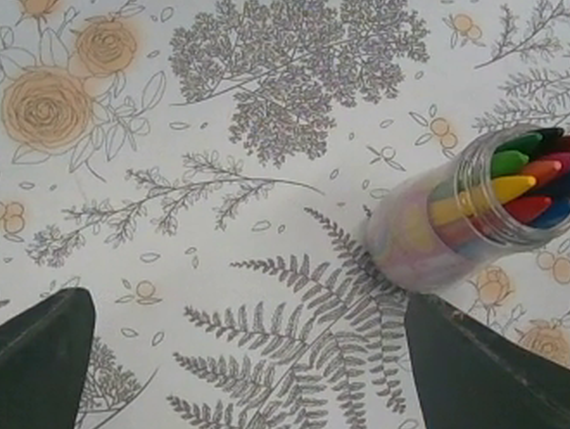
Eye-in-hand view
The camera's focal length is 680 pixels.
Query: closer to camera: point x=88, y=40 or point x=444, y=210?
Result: Point x=444, y=210, it seems.
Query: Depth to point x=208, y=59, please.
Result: Around 32.2 cm.
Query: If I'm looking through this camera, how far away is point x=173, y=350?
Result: 28.5 cm.
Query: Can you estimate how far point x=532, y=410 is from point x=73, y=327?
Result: It's about 8.9 cm.
